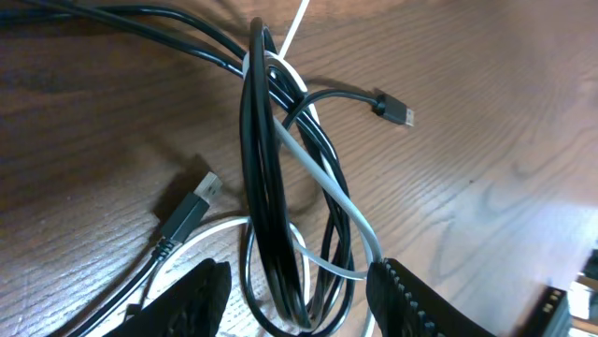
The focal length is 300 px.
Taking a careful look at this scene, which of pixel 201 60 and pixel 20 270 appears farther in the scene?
pixel 201 60

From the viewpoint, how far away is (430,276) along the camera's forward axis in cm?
25.6

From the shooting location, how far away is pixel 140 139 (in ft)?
0.430

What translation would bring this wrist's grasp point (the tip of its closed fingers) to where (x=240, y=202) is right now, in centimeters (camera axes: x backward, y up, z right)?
(-6.3, 1.6, -3.1)

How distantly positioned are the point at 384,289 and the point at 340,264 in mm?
71

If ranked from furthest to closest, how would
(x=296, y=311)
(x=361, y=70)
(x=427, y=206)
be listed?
1. (x=427, y=206)
2. (x=361, y=70)
3. (x=296, y=311)

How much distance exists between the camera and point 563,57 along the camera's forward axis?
1.356 ft

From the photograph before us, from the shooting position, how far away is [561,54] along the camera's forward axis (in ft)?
1.339

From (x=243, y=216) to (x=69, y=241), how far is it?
74 mm

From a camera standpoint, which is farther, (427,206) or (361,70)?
(427,206)

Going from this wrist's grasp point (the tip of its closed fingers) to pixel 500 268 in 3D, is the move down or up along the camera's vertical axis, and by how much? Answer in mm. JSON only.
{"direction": "down", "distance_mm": 75}

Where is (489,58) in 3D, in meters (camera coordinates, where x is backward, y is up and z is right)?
(-0.299, 0.110, 0.187)

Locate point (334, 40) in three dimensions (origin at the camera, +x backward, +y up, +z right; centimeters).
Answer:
(-18.9, 8.0, 2.1)

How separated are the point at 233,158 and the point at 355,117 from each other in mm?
89

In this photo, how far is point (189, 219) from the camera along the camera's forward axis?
5.34 inches

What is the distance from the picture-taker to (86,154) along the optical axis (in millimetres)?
120

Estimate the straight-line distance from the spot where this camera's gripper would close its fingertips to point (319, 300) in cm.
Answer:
7.1

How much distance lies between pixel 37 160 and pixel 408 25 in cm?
23.8

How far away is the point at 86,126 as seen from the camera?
0.120 metres

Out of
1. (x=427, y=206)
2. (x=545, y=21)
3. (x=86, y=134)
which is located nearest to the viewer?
(x=86, y=134)

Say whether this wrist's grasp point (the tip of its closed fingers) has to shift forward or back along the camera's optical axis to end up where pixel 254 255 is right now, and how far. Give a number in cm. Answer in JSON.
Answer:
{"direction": "forward", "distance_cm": 6.9}

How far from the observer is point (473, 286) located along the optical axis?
11.78 inches

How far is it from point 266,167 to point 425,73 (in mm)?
203

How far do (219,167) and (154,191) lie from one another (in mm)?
31

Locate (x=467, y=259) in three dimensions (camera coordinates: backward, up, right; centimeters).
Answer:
(-29.0, -8.7, 16.0)

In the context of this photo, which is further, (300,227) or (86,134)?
(300,227)

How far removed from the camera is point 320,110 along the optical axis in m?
0.185
